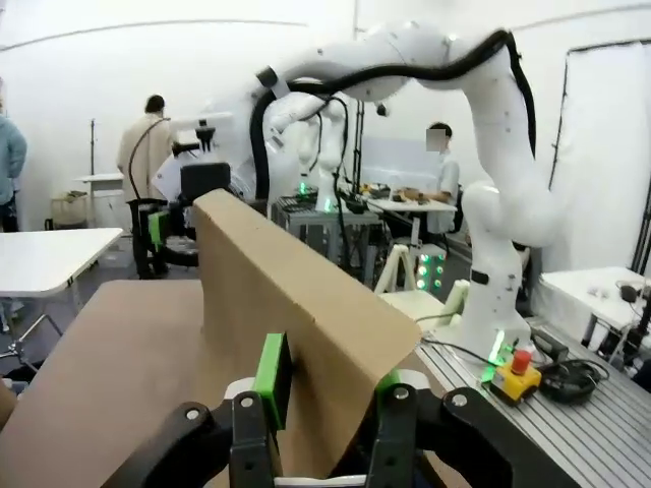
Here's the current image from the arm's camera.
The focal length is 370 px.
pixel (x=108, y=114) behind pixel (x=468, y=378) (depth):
2.52m
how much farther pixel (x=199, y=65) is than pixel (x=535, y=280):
0.89m
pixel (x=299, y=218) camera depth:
2.28m
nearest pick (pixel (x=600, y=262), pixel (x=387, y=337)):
pixel (x=387, y=337)
